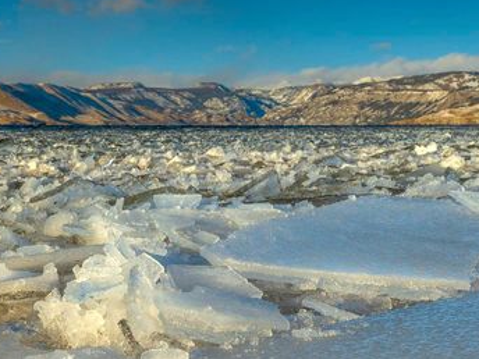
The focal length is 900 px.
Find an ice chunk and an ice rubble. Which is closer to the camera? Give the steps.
Ice chunk: at (364, 245), depth ≈ 338.9 cm
Ice rubble: at (151, 304), depth ≈ 254.8 cm
Compare the depths: 254.8 < 338.9
Closer: ice rubble
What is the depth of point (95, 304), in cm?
255.5
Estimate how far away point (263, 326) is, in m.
2.528
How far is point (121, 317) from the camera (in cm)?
255.9
